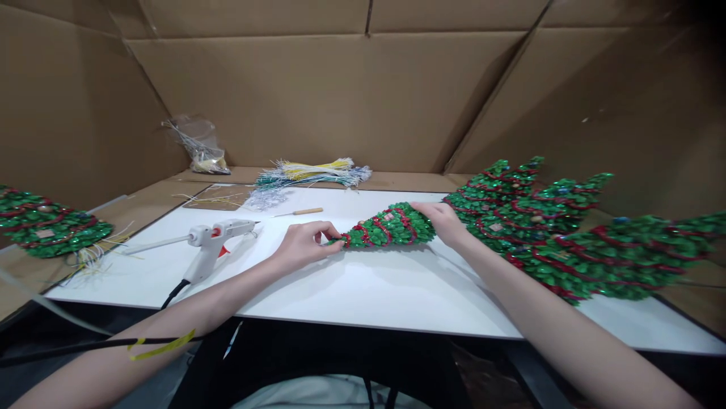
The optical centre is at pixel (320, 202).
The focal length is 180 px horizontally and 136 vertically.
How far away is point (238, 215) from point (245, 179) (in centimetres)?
24.4

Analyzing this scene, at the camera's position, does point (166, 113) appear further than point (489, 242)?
Yes

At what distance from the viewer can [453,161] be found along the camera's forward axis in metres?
0.606

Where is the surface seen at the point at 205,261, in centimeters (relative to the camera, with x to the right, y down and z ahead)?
(-16.6, 11.3, 25.7)

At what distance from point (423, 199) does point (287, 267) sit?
0.437 m

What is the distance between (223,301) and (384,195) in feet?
1.505

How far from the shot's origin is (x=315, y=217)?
0.413 m

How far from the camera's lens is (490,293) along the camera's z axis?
24.5cm

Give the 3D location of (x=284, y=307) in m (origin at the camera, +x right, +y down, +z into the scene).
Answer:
(-0.047, 0.182, 0.233)

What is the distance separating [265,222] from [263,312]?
0.704 feet

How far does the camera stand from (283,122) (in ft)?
3.361

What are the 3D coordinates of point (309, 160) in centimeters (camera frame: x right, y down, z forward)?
(-5.8, -32.3, 101.2)

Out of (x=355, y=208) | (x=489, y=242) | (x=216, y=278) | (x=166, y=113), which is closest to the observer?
(x=216, y=278)

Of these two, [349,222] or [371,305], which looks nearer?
[371,305]

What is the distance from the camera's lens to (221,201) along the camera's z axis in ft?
1.510

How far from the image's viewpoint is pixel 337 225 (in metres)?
0.385

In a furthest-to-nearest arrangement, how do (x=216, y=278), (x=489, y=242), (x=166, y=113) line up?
(x=166, y=113), (x=489, y=242), (x=216, y=278)

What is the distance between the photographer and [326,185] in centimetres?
54.9

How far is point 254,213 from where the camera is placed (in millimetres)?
422

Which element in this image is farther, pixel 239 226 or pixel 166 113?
pixel 166 113

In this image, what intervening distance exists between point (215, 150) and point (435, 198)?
738 mm

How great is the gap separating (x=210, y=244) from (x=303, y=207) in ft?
0.772

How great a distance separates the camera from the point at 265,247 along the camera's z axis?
1.091ft
